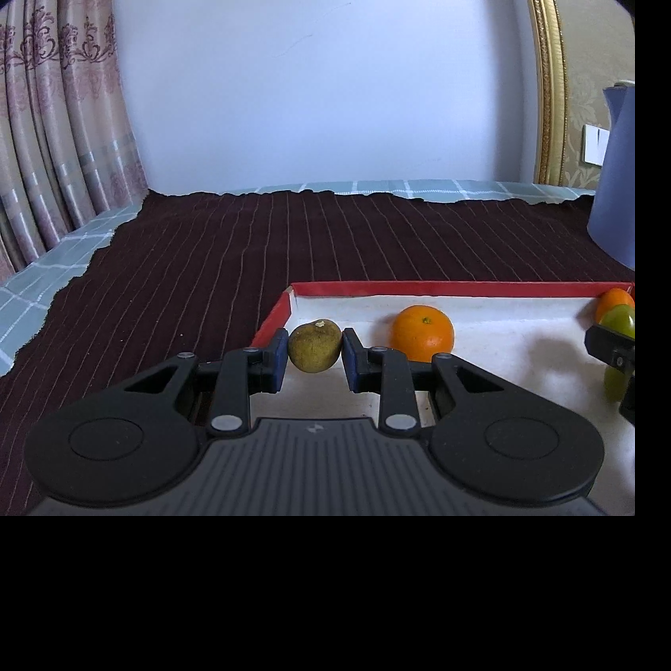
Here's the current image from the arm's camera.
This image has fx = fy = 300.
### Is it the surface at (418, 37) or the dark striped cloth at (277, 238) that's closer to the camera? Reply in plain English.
Going with the dark striped cloth at (277, 238).

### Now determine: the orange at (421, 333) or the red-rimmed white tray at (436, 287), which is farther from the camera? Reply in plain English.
The red-rimmed white tray is farther.

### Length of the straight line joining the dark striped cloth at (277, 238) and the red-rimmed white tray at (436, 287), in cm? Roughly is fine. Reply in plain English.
About 21 cm, straight-line.

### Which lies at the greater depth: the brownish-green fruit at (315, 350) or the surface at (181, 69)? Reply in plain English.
The surface at (181, 69).

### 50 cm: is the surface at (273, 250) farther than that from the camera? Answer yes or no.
no

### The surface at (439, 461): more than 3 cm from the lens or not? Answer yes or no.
yes

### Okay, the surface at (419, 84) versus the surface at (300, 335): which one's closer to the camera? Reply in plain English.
The surface at (300, 335) is nearer the lens.

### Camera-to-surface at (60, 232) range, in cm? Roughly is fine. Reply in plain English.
Depth: 58 cm.

